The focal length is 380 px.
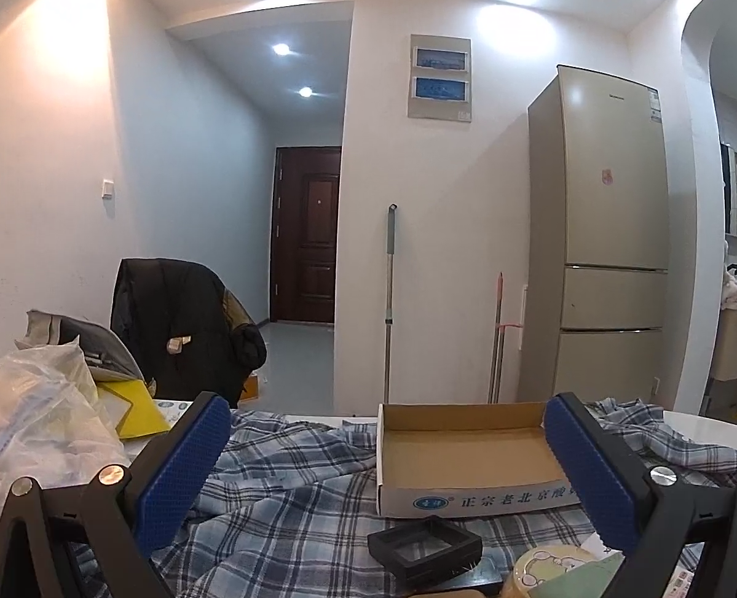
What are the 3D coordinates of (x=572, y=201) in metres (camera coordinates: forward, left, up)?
(1.238, -0.764, 0.363)

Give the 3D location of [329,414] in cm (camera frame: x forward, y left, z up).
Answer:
(214.5, 23.1, -67.6)

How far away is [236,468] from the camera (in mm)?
350

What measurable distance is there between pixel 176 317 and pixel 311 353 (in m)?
2.063

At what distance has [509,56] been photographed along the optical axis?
5.325 feet

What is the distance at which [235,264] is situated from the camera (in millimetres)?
3561

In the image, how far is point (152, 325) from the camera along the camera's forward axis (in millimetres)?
1333

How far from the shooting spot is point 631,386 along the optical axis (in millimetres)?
1301

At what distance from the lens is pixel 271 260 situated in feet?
14.939

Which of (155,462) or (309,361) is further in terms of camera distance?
(309,361)

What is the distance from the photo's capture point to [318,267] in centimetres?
449.5

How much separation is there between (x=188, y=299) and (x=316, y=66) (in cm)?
230.8

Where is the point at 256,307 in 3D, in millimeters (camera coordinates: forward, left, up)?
(4198, 1287, -100)

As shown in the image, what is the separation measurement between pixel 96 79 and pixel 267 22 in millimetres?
1133

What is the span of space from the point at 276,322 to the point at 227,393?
317.0 cm

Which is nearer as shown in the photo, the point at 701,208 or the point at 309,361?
the point at 701,208

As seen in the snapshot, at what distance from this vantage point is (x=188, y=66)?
2.160 m

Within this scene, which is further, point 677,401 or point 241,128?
point 241,128

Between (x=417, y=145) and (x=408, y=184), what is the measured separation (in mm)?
207

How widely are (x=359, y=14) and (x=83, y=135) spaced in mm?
1598

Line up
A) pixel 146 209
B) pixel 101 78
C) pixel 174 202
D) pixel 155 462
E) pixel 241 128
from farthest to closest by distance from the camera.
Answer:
pixel 241 128 → pixel 174 202 → pixel 146 209 → pixel 101 78 → pixel 155 462

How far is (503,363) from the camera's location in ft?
5.936

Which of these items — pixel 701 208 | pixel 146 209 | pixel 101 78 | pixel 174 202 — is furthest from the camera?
pixel 174 202
